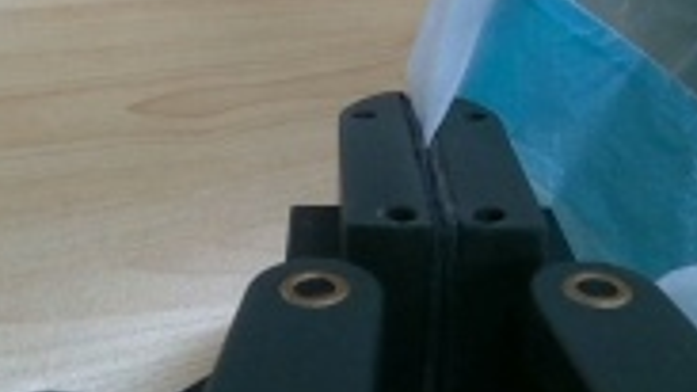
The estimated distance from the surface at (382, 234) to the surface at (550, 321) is 2.1cm.
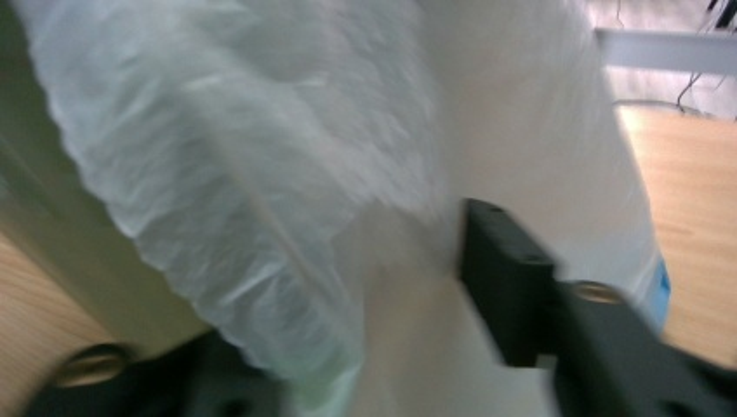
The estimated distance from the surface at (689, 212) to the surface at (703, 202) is 2.1cm.
